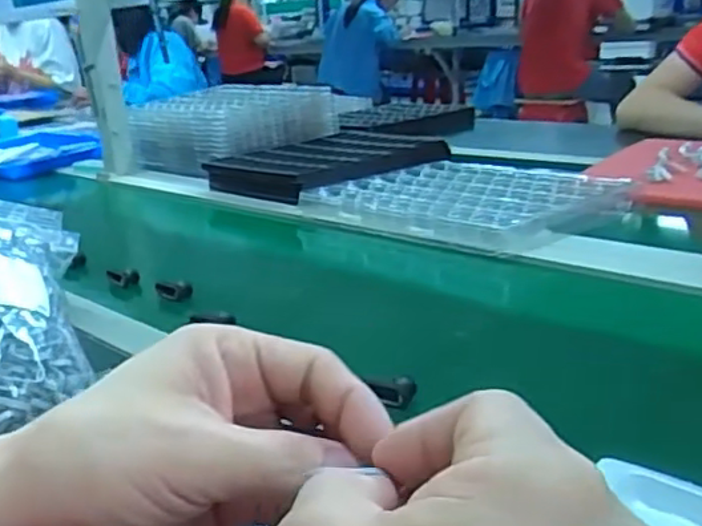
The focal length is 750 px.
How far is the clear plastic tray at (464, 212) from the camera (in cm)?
85.0
